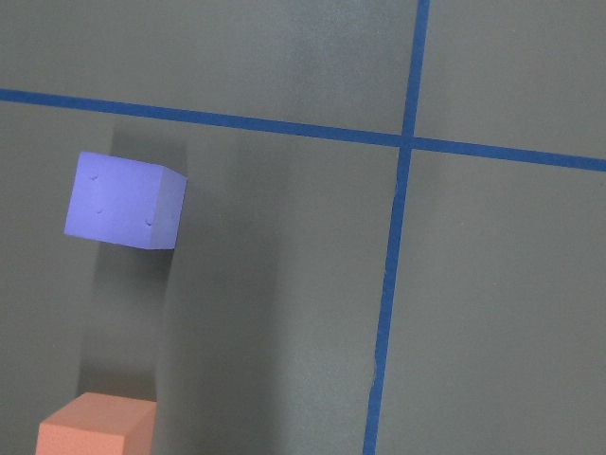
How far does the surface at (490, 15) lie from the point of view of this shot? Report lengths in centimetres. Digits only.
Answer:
37.4
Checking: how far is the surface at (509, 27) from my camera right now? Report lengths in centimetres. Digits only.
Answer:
37.3
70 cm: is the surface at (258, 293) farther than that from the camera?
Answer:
No
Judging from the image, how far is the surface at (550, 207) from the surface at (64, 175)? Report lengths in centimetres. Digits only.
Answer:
41.3
